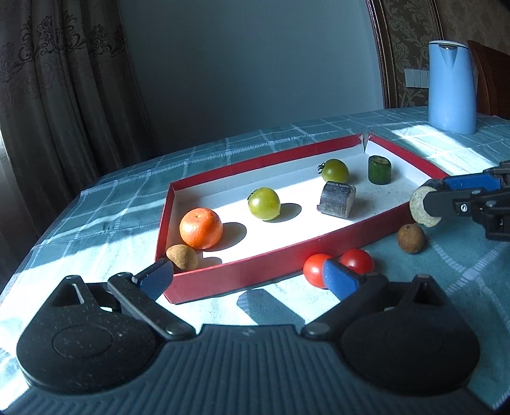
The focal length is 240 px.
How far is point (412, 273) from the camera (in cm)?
15.2
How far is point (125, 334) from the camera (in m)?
0.05
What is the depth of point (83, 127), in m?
0.78
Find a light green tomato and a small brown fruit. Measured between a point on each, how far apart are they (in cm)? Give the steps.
Light green tomato: at (264, 200), depth: about 24.2 cm
Small brown fruit: at (410, 237), depth: about 16.2 cm
Offset in the image plane: about 12.1 cm
Depth offset = 24.2 - 16.2 = 8.0 cm
Distance = sqrt(offset in the image plane^2 + depth offset^2) = sqrt(12.1^2 + 8.0^2) = 14.5 cm
